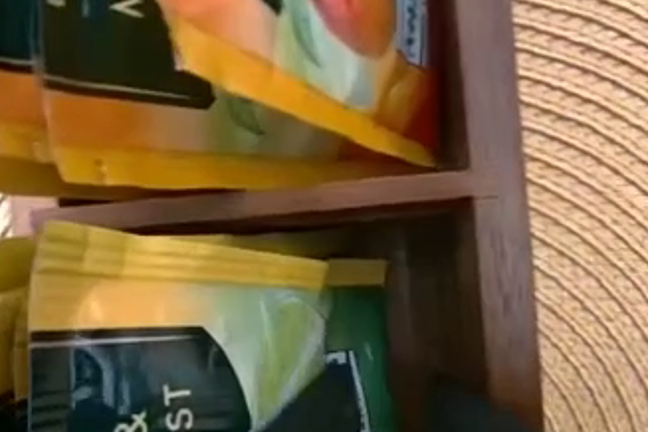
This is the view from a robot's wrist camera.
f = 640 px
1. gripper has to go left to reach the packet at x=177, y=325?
Yes.
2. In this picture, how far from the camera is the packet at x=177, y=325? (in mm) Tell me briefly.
Around 83 millimeters.
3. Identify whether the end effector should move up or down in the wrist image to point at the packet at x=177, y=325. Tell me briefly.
Direction: up.
